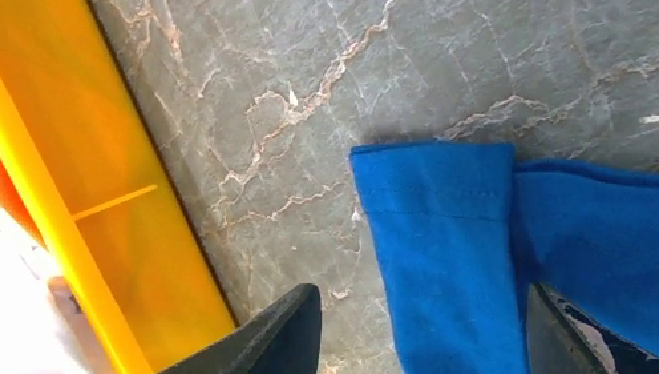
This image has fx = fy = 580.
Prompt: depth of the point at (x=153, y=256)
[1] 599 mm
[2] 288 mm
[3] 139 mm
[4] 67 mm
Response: 2

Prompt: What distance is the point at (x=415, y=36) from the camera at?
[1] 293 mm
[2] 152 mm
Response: 2

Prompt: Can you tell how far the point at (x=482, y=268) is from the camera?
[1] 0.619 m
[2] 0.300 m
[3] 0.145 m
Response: 3

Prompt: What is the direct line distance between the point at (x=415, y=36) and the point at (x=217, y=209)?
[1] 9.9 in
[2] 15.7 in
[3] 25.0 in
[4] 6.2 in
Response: 4

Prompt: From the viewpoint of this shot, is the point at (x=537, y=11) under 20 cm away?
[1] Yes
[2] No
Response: 1

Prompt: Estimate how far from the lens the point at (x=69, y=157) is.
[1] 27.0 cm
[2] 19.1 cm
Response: 1

